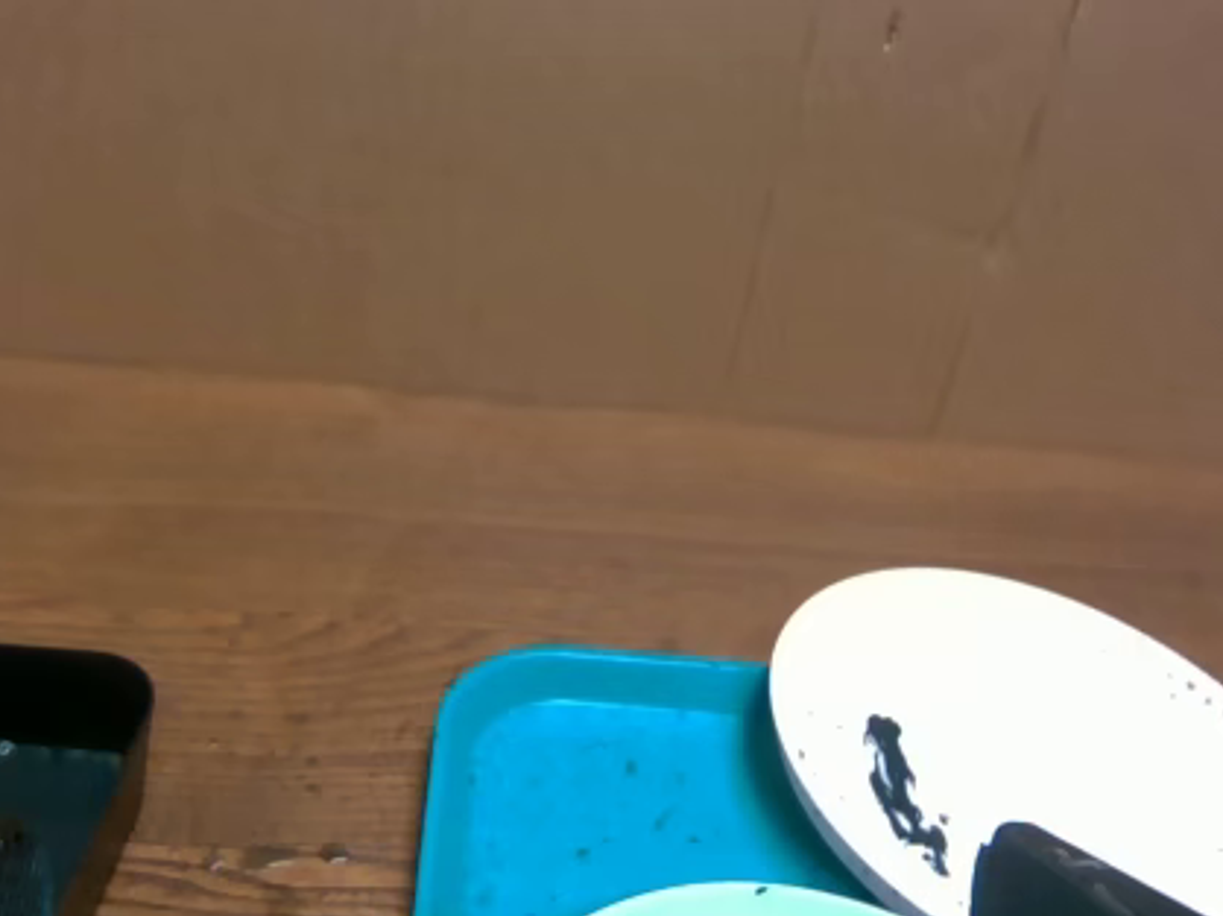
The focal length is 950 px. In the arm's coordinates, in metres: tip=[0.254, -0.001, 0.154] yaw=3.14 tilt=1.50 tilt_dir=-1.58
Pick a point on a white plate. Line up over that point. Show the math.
White plate: at (972, 700)
Going straight down, the gripper lands: below the picture
Error right in the picture ≈ 0.196 m
Error up in the picture ≈ 0.216 m
Picture right, in the arm's axes = (cos(yaw), sin(yaw)) = (cos(3.14), sin(3.14)) = (-1.000, 0.002)
Picture up, in the arm's axes = (-sin(yaw), cos(yaw)) = (-0.002, -1.000)
Move = error right × picture right + error up × picture up = 0.196 × (-1.000, 0.002) + 0.216 × (-0.002, -1.000) = (-0.196, -0.216) m
Target = tip + move = (0.254, -0.001) + (-0.196, -0.216) = (0.058, -0.217) m
Length of the move = √((-0.196)² + (-0.216)²) = 0.292 m
Already lined up (within 0.02 m)? 0.292 ≥ 0.02, so no
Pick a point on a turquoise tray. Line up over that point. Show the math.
Turquoise tray: at (610, 794)
Going straight down, the gripper lands: below the picture
Error right in the picture ≈ 0.053 m
Error up in the picture ≈ 0.169 m
Picture right, in the arm's axes = (cos(yaw), sin(yaw)) = (cos(3.14), sin(3.14)) = (-1.000, 0.002)
Picture up, in the arm's axes = (-sin(yaw), cos(yaw)) = (-0.002, -1.000)
Move = error right × picture right + error up × picture up = 0.053 × (-1.000, 0.002) + 0.169 × (-0.002, -1.000) = (-0.053, -0.169) m
Target = tip + move = (0.254, -0.001) + (-0.053, -0.169) = (0.201, -0.170) m
Length of the move = √((-0.053)² + (-0.169)²) = 0.177 m
Already lined up (within 0.02 m)? 0.177 ≥ 0.02, so no
